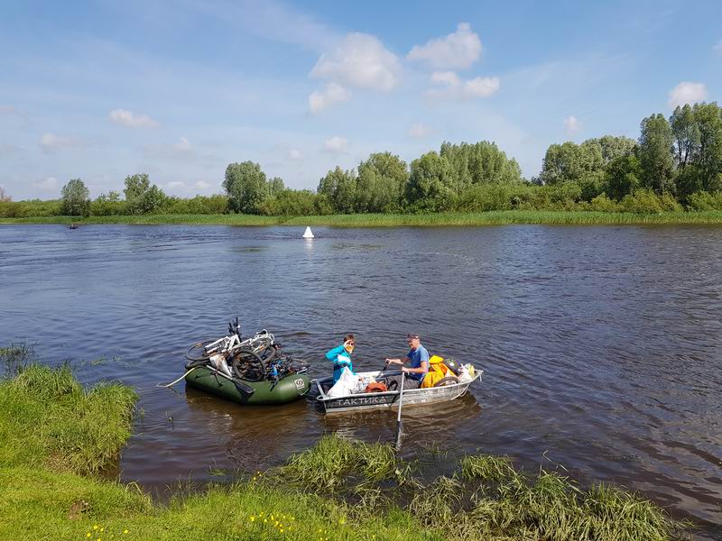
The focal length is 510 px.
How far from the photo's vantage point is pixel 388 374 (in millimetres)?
11922

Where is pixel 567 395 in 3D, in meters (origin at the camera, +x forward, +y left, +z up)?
(11.64, -4.67, -2.83)

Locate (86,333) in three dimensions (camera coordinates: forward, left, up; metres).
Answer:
(17.52, 9.36, -2.14)

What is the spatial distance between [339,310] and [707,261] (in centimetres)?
2349

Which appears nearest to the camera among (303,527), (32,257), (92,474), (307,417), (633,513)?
(303,527)

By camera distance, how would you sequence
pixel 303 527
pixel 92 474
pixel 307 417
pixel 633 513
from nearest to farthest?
pixel 303 527 → pixel 633 513 → pixel 92 474 → pixel 307 417

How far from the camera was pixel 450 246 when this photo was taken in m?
43.8

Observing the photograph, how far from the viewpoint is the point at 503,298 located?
73.7 feet

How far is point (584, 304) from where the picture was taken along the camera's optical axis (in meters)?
20.8

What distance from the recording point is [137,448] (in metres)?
9.30

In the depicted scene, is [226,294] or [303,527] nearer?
[303,527]

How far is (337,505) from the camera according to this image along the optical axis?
23.3ft

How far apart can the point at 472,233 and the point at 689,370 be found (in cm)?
4257

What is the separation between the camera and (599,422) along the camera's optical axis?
33.6 ft

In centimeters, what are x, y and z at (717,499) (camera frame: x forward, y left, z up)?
(750, -520, -334)

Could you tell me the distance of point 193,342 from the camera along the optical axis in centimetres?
1644

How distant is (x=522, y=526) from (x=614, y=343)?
10.3m

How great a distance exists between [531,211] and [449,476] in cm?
6960

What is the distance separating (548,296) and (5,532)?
21.1 m

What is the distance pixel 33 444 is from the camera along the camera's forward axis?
7902mm

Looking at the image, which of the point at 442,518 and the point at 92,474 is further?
the point at 92,474

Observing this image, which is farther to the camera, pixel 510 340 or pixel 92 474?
pixel 510 340

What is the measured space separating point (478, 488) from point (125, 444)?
627cm
